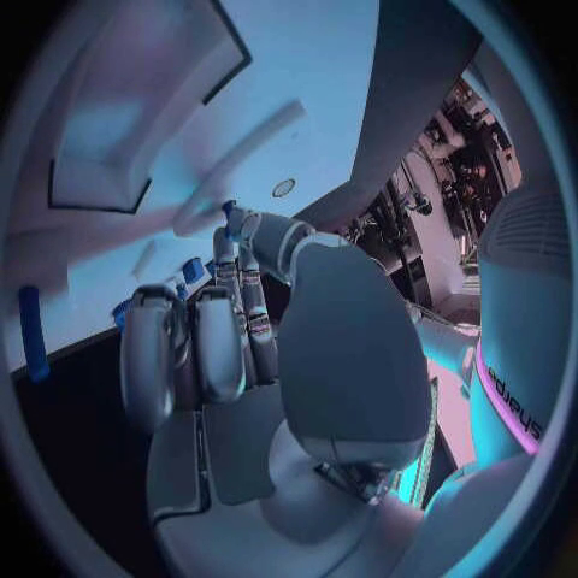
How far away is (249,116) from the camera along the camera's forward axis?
0.063m

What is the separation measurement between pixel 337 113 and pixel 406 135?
0.151 meters

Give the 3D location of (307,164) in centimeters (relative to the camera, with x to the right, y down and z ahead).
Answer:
(2.0, -8.7, 12.7)

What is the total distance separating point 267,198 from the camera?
5.59 inches

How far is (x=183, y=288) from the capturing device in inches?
7.60

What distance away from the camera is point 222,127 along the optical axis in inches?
2.41

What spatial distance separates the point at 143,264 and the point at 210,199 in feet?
0.282

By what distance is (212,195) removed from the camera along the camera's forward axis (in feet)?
0.314

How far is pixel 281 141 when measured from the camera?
8.5 centimetres

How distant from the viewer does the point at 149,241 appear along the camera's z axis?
98 mm

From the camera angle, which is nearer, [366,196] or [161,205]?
[161,205]

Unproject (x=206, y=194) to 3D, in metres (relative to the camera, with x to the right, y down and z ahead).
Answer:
(-0.050, -0.048, 0.091)

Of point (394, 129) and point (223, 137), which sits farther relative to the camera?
point (394, 129)

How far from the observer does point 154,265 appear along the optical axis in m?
0.127

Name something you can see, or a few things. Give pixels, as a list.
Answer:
- blue peg [34,332]
- board [134,74]

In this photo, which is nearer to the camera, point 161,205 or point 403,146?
point 161,205

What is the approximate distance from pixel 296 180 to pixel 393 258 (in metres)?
1.476

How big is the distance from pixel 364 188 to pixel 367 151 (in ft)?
0.508
